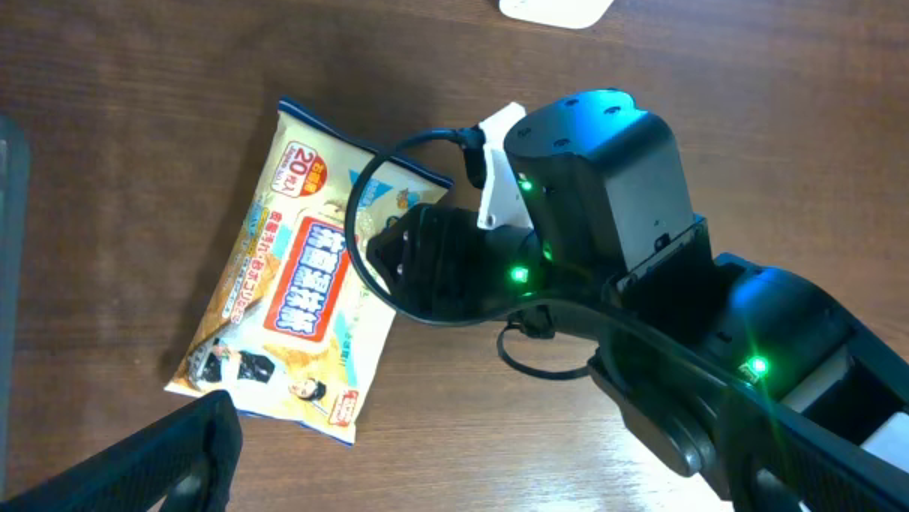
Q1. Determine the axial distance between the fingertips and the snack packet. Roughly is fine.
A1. approximately 21 cm

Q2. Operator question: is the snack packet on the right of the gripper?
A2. no

